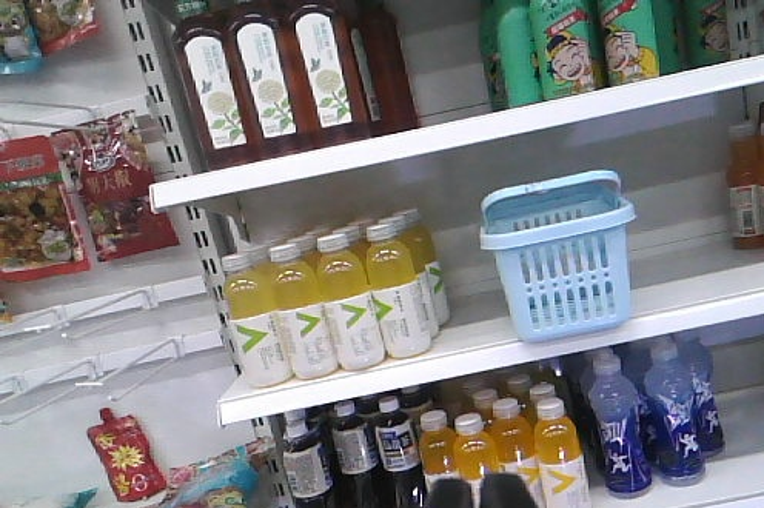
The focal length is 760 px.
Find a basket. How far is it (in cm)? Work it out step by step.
Position in the image: (556, 231)
Edges: (498, 270), (625, 244)
Size in pixels = sqrt((625 - 498)**2 + (270 - 244)**2) = 130 px
Actual size ~ 16.1 cm
Depth = focal length * actual size / size in pixels = 760 * 16.1 / 130 = 94.1 cm
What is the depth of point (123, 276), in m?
1.311
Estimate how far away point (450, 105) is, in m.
1.253
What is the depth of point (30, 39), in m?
1.152
